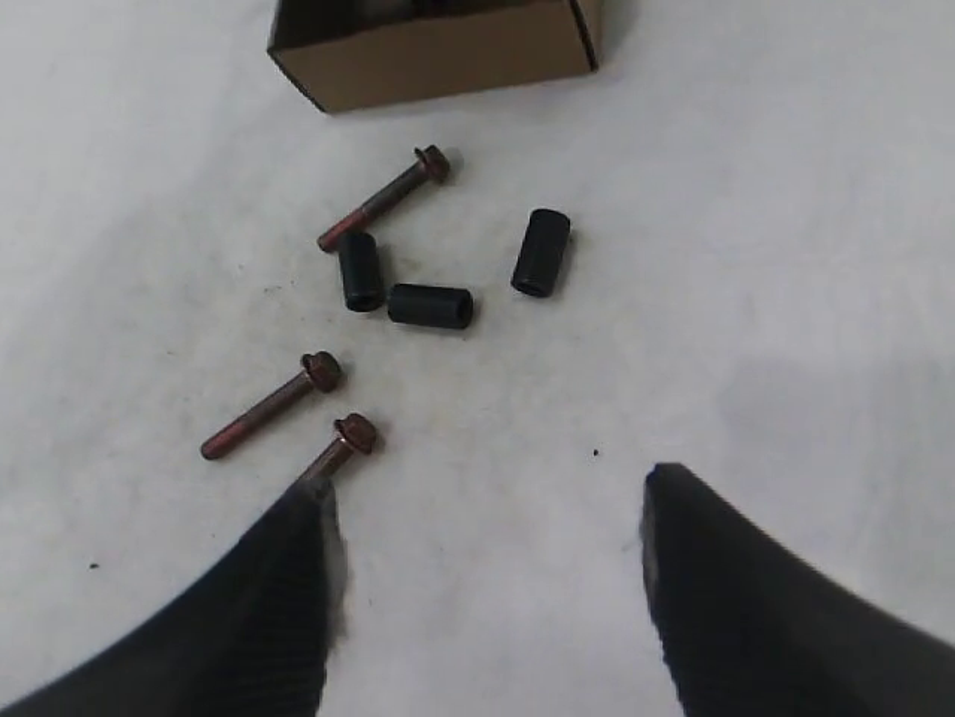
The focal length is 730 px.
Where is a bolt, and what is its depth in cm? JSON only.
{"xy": [320, 374], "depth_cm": 32.6}
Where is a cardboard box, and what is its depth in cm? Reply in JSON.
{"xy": [485, 44], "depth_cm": 34.5}
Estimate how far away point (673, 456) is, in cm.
27.2
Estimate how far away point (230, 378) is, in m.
0.358
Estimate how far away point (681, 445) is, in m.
0.272
